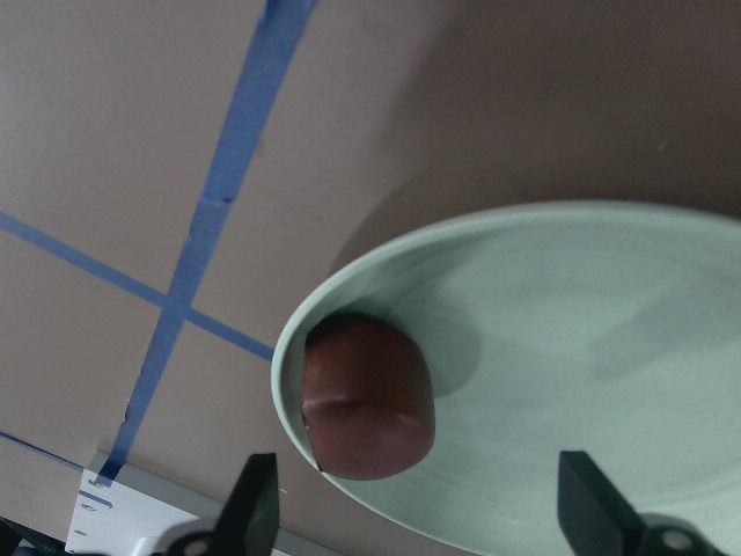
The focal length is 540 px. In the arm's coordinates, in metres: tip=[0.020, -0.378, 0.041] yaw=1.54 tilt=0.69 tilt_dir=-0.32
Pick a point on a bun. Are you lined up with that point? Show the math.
Bun: pixel (368, 399)
Where the gripper would land, going straight down: (420, 442)
Error right in the picture ~ -0.016 m
Error up in the picture ~ 0.022 m
Picture right, in the arm's axes = (cos(yaw), sin(yaw)) = (cos(1.54), sin(1.54)) = (0.031, 1.000)
Picture up, in the arm's axes = (-sin(yaw), cos(yaw)) = (-1.000, 0.031)
Move = error right * picture right + error up * picture up = -0.016 * (0.031, 1.000) + 0.022 * (-1.000, 0.031) = (-0.022, -0.015) m
Goal = tip + move = (0.020, -0.378) + (-0.022, -0.015) = (-0.002, -0.393) m
Length of the move = sqrt((-0.022)**2 + (-0.015)**2) = 0.027 m
Lined up (within 0.02 m)? 0.027 >= 0.02, so no
